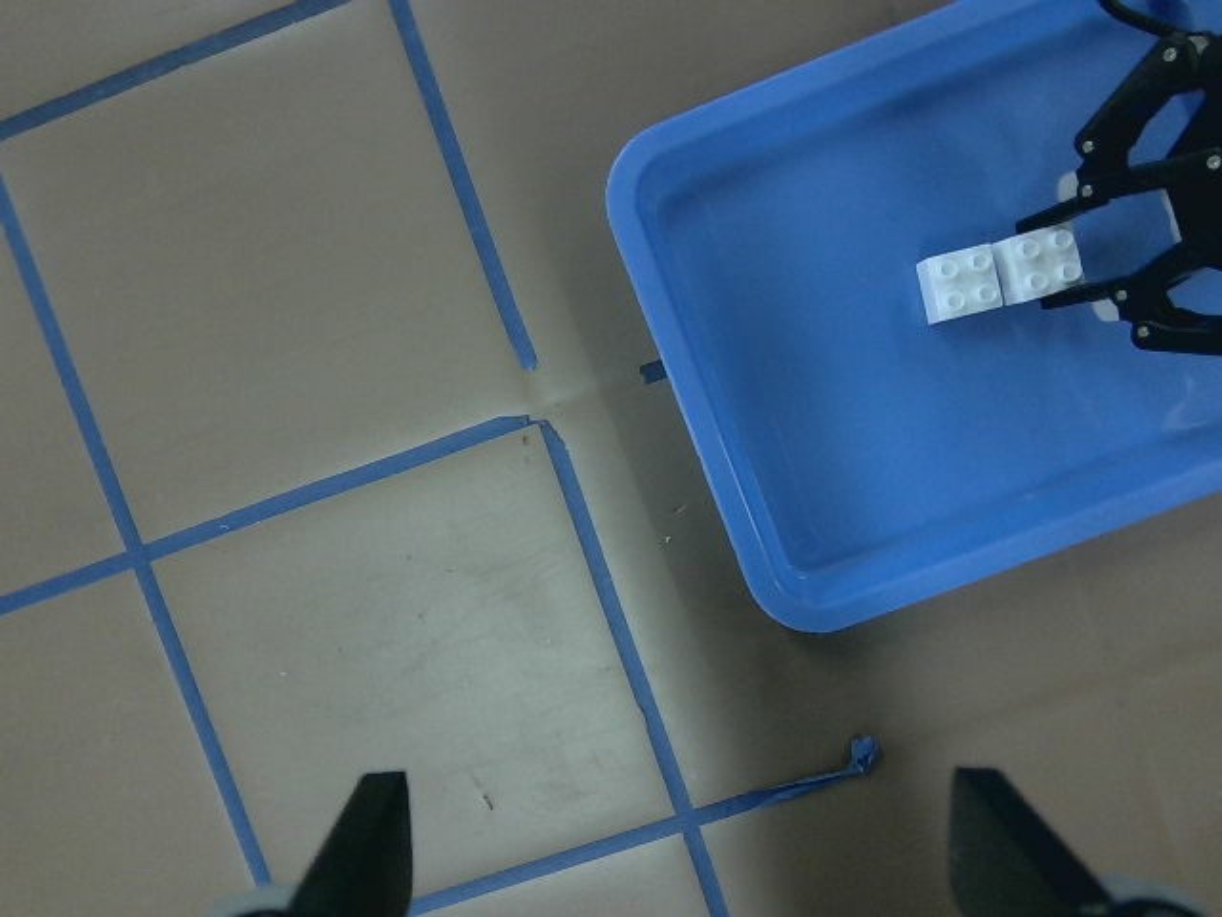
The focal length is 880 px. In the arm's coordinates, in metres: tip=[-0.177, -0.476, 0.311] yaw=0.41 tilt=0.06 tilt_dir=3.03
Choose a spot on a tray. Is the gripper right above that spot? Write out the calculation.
Tray: pixel (892, 459)
Spot straight below the gripper: (668, 522)
Error right in the picture ~ 0.119 m
Error up in the picture ~ 0.033 m
Picture right, in the arm's axes = (cos(yaw), sin(yaw)) = (cos(0.41), sin(0.41)) = (0.917, 0.399)
Picture up, in the arm's axes = (-sin(yaw), cos(yaw)) = (-0.399, 0.917)
Move = error right * picture right + error up * picture up = 0.119 * (0.917, 0.399) + 0.033 * (-0.399, 0.917) = (0.096, 0.078) m
New position = tip + move = (-0.177, -0.476) + (0.096, 0.078) = (-0.081, -0.398) m
Distance to move = sqrt(0.096**2 + 0.078**2) = 0.124 m
Lined up (within 0.02 m)? 0.124 >= 0.02, so no
